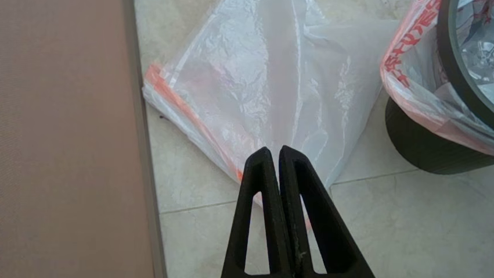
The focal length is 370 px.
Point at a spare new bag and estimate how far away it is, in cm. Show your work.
Location: (268, 79)
Edges: (217, 166), (315, 2)
Apparent size = √((315 − 217)² + (166 − 2)²) = 191 px
True size ≈ 35.6 cm
Distance = focal length × true size ÷ apparent size = 370 × 35.6 ÷ 191 = 69.0 cm
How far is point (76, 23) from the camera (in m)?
0.478
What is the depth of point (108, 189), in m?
0.481
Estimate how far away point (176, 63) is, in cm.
66.9
